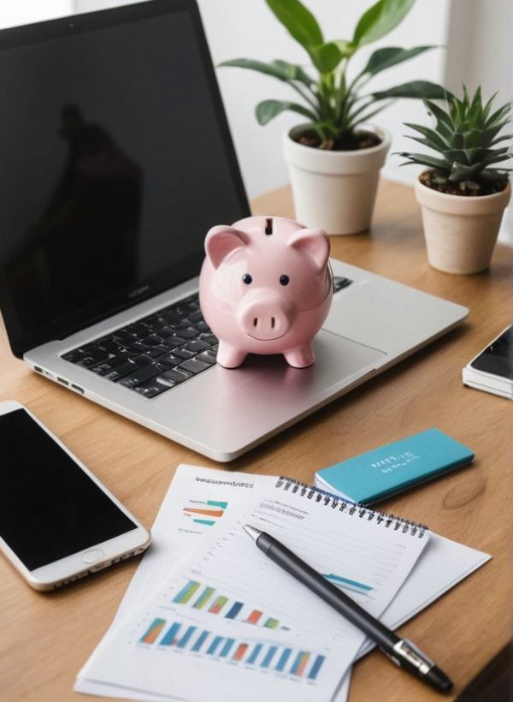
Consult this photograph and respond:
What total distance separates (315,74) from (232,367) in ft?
3.74

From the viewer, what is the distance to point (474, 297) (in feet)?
3.65

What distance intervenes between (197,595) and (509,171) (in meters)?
0.68

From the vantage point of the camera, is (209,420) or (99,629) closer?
(99,629)

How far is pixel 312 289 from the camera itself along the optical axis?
33.4 inches

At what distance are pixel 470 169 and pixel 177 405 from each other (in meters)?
0.48

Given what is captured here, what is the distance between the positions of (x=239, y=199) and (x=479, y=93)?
31cm

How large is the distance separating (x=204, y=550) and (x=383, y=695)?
179 mm

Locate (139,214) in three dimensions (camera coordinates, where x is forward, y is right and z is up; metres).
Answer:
(1.05, -0.13, 0.16)

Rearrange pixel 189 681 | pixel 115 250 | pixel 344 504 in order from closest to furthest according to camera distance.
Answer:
pixel 189 681, pixel 344 504, pixel 115 250

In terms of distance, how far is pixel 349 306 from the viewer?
3.43 feet

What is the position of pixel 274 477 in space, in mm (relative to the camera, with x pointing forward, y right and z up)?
(790, 16, -109)

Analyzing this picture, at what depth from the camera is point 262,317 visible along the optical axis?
0.84 m

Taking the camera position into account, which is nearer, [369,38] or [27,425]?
[27,425]

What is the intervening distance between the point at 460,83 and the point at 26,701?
51.9 inches

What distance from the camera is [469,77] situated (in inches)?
62.5

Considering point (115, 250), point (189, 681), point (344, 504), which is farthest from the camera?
point (115, 250)

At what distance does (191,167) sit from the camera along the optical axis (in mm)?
1102

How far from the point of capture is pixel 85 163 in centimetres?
99

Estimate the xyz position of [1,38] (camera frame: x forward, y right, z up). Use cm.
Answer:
(92, -26, 31)

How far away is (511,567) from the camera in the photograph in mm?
701

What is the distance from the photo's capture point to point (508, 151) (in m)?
1.07

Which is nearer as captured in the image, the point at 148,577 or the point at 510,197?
the point at 148,577
